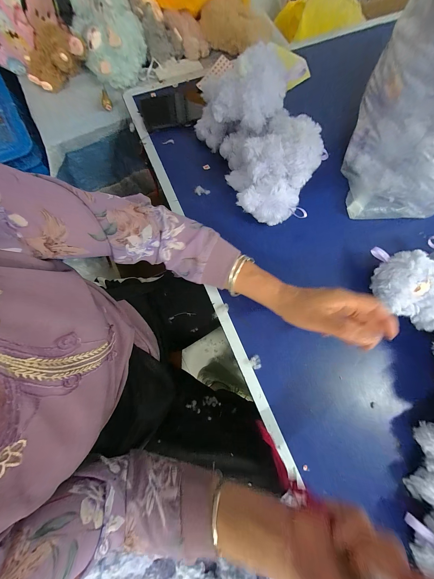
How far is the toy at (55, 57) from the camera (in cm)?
43.7
